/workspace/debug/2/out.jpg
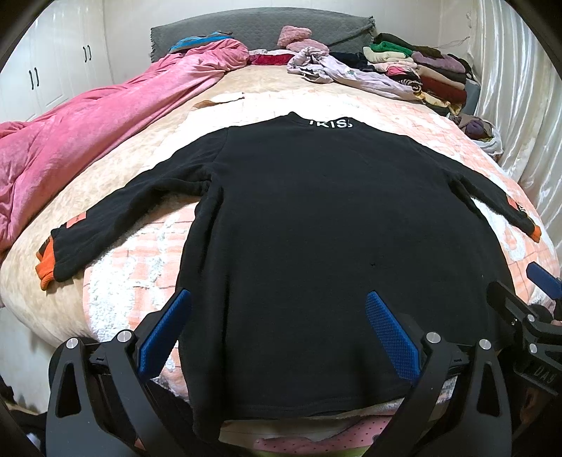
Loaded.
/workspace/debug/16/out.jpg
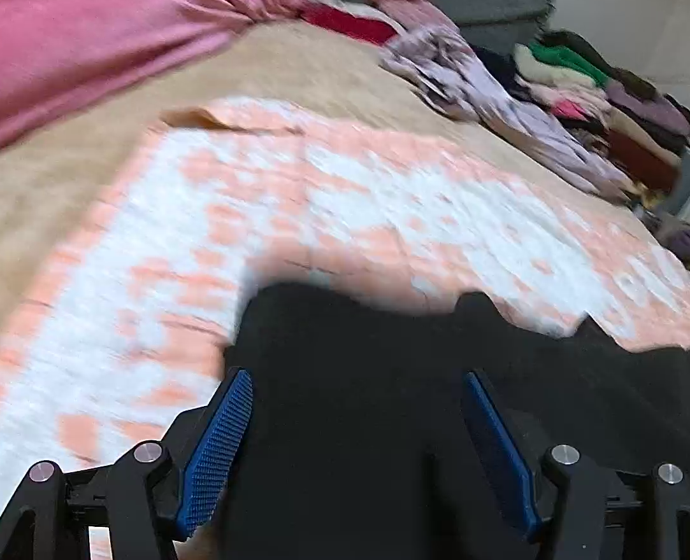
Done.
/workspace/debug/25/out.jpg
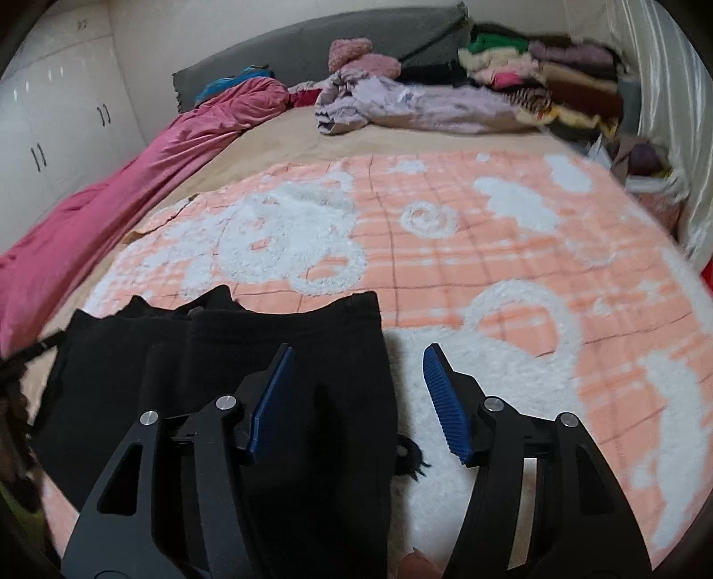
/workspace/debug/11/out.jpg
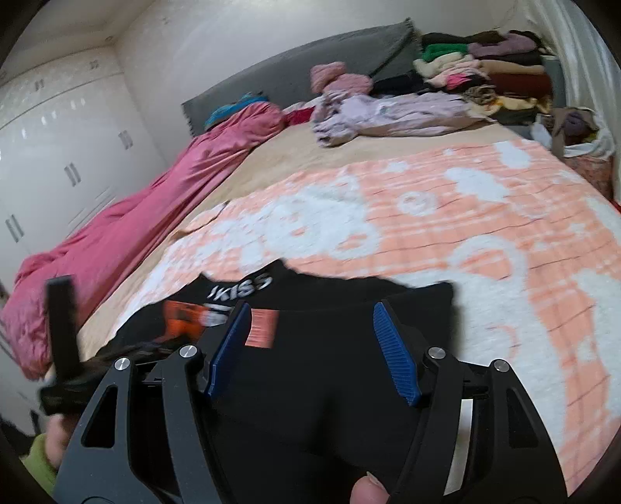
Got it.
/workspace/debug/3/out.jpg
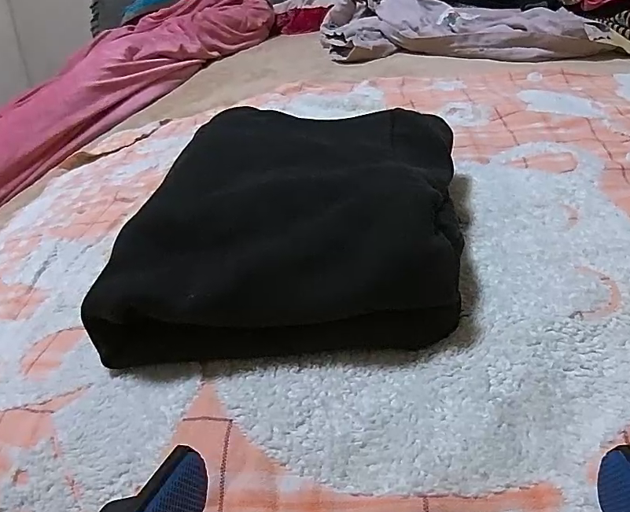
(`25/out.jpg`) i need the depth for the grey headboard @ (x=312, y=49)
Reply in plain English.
49.9 in or so.
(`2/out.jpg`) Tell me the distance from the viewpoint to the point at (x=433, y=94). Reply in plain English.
I'd say 46.3 in.
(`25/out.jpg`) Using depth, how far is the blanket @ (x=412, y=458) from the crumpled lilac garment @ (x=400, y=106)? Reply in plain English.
29.1 in or so.
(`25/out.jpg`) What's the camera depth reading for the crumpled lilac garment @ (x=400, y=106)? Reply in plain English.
It's 23.8 in away.
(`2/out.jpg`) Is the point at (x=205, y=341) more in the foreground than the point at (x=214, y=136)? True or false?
true
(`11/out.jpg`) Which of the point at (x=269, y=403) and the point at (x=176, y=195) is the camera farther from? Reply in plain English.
The point at (x=176, y=195), it's more distant.
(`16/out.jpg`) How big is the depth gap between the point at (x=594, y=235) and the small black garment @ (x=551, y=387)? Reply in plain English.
12.0 in more distance.
